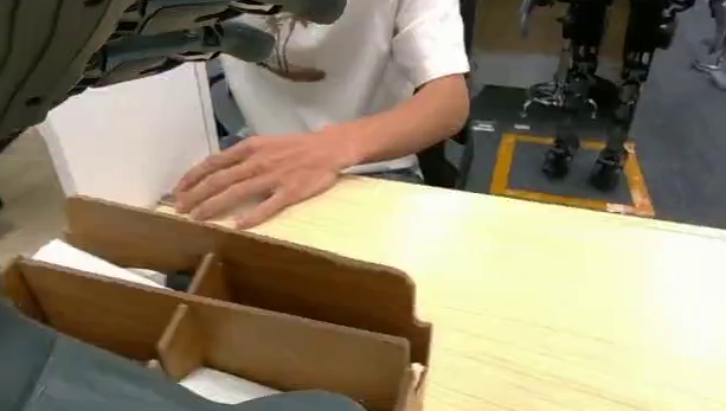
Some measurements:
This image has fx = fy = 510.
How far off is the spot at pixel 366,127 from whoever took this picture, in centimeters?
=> 59.2
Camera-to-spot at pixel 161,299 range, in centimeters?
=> 21.7
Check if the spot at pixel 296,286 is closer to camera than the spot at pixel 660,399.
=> yes
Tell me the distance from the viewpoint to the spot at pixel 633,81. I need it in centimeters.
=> 172.9
